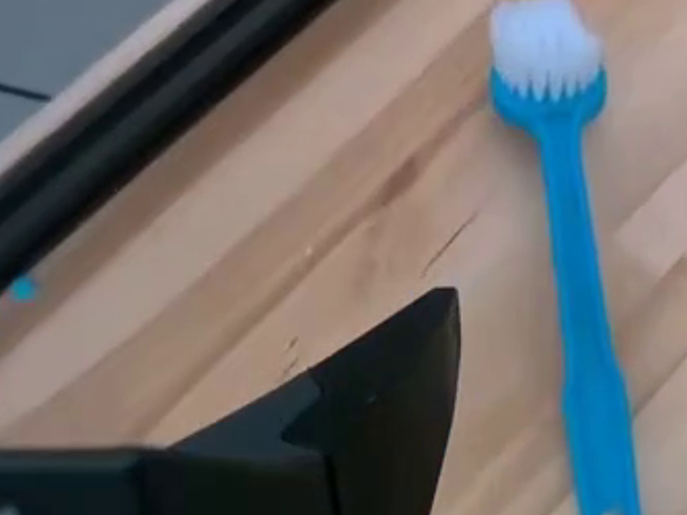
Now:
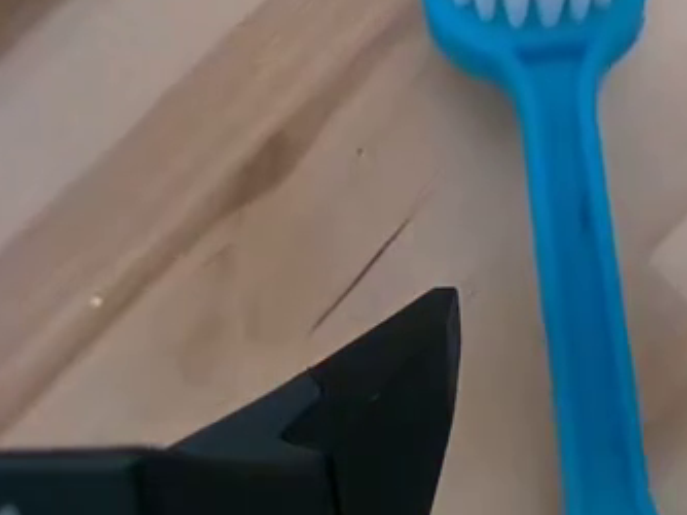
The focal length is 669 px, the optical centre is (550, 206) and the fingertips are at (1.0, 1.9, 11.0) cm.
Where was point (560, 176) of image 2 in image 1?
[562, 187]
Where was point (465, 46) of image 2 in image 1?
[512, 112]
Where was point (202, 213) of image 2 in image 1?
[368, 202]
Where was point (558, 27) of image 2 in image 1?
[560, 103]
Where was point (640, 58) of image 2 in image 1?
[613, 113]
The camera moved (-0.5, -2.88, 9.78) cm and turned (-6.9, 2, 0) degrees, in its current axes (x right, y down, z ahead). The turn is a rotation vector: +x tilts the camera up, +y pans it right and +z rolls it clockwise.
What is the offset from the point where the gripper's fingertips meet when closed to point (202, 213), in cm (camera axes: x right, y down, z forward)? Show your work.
In image 1: (368, 202)
Lens distortion: small
Corrected for the turn = (368, 202) rotated by (6.9, -2, 0) degrees = (341, 121)
Parallax in x = 341 - 202 = 139 px
Pixels from centre = 341 - 550 = -209 px
Depth = (focal length × move right - pixels from centre × move ahead) / parallax = (669 × (-0.5) - (-209) × 9.78) / 139 = (-334.5 - (-2044.02)) / 139 = 1709.52 / 139 = 12.3 cm
Right of the camera = (x - centre x) × depth / focal length = (202 - 550) × 12.3 / 669 = -6.4 cm
Down from the camera = (y - centre y) × depth / focal length = (213 - 206) × 12.3 / 669 = 0.1 cm
Offset = (right, down, depth) - fingertips = (-6.4, 0.1, 12.3) - (1.0, 1.9, 11.0) = (-7.4, -1.8, 1.3) cm
Between the fingers? no
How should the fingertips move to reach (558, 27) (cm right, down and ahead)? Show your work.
In image 1: (560, 103)
Lens distortion: small
Corrected for the turn = (560, 103) rotated by (6.9, -2, 0) degrees = (537, 19)
Parallax in x = 537 - 558 = -21 px
Pixels from centre = 537 - 550 = -13 px
Depth = (focal length × move right - pixels from centre × move ahead) / parallax = (669 × (-0.5) - (-13) × 9.78) / (-21) = (-334.5 - (-127.14)) / (-21) = -207.36 / (-21) = 9.9 cm
Right of the camera = (x - centre x) × depth / focal length = (558 - 550) × 9.9 / 669 = 0.1 cm
Down from the camera = (y - centre y) × depth / focal length = (27 - 206) × 9.9 / 669 = -2.6 cm
Offset = (right, down, depth) - fingertips = (0.1, -2.6, 9.9) - (1.0, 1.9, 11.0) = (-0.9, -4.5, -1.1) cm
Between the fingers? no
